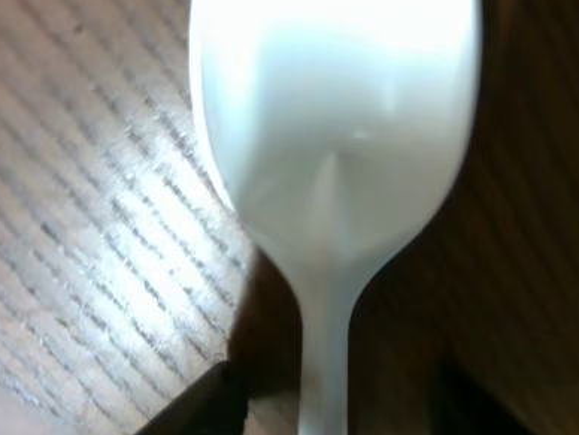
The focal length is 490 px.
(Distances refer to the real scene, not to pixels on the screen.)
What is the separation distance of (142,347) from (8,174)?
40 millimetres

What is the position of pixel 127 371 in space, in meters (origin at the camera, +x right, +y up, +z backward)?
(-0.033, -0.031, -0.102)

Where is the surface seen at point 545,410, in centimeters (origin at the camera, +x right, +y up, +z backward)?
(5.2, -3.9, -9.3)

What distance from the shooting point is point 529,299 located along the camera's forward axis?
8.4cm

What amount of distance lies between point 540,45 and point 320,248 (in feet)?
0.15

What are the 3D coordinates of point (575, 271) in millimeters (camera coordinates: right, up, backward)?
(50, -9, -81)

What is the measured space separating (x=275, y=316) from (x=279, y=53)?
0.159 feet

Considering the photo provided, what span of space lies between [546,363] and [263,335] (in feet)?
0.18

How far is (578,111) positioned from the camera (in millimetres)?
71

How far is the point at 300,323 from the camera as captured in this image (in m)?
0.09

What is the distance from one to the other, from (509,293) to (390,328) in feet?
0.07

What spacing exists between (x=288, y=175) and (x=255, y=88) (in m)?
0.01

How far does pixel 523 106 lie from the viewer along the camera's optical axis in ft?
0.24

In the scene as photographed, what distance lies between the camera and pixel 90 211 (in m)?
0.09

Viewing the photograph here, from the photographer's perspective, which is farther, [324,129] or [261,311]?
[261,311]

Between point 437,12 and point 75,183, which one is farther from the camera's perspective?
point 75,183

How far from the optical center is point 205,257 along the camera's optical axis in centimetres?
8.9

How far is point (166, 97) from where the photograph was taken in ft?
0.26

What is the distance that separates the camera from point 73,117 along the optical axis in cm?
8.2

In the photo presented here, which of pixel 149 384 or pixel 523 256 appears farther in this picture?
pixel 149 384

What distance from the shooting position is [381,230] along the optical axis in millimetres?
74
